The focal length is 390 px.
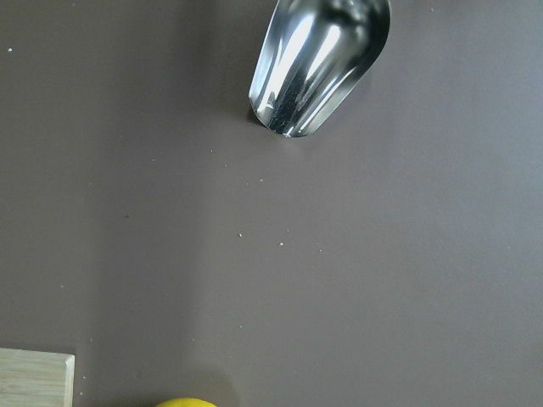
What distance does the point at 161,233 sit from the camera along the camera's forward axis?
1.205ft

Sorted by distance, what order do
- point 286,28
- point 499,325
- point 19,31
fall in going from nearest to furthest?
point 286,28, point 19,31, point 499,325

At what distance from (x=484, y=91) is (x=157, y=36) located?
0.312 metres

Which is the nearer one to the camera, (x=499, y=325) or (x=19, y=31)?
(x=19, y=31)

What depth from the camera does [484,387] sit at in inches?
15.14

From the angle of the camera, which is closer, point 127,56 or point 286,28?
point 286,28

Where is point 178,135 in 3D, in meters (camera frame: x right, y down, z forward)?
(-0.087, -0.062, 0.365)

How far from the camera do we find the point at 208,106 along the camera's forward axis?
0.365 meters

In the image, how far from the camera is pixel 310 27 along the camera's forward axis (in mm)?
340

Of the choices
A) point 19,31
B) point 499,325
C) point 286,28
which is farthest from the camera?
point 499,325

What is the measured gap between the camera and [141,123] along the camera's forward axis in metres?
0.363

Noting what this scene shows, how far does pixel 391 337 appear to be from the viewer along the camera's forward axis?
1.243ft

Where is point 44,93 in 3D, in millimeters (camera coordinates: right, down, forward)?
(-209, -100, 359)

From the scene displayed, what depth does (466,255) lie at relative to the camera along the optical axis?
14.92 inches

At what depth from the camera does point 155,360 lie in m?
0.372

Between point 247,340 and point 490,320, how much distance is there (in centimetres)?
23.8

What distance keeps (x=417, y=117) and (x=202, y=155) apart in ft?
0.676

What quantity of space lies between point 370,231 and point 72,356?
304 millimetres

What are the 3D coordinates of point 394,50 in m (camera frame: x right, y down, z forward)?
(0.114, -0.143, 0.369)

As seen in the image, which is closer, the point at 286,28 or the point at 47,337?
the point at 286,28

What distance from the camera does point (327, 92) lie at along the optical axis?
34.5 centimetres

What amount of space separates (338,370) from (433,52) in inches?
12.51

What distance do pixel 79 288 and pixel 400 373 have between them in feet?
1.041
